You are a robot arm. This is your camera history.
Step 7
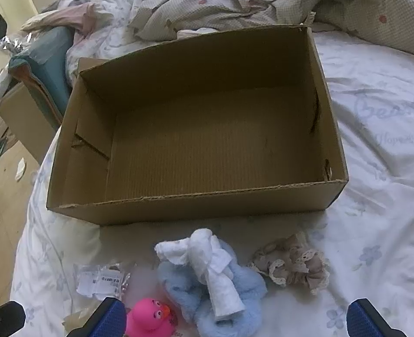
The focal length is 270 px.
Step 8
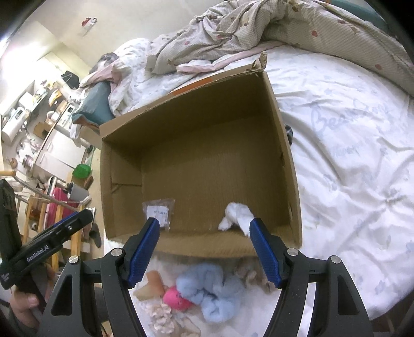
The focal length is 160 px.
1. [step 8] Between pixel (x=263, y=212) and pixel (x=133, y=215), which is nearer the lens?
pixel (x=263, y=212)
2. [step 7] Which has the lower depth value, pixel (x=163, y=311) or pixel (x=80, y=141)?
pixel (x=163, y=311)
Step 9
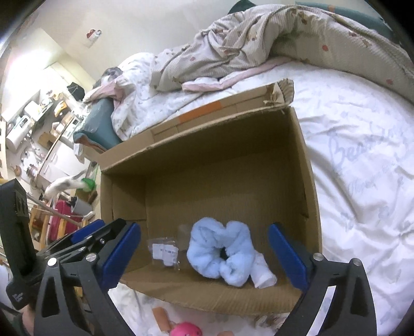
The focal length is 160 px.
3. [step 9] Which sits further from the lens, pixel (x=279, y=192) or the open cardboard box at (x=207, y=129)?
pixel (x=279, y=192)
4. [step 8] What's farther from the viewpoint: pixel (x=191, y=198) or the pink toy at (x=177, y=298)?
pixel (x=191, y=198)
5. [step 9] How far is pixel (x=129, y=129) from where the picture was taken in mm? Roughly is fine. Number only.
612
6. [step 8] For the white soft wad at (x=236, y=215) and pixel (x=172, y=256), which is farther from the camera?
pixel (x=172, y=256)
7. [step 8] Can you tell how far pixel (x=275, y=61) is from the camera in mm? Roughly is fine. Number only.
370
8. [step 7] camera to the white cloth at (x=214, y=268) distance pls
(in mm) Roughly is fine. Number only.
185
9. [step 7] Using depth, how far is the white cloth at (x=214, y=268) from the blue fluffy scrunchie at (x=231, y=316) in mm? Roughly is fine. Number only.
38
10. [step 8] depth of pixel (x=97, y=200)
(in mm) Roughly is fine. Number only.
1395
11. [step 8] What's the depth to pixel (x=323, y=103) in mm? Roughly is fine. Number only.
229
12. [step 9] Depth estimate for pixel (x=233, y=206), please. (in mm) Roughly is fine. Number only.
230
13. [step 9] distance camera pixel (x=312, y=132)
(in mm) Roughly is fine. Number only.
241
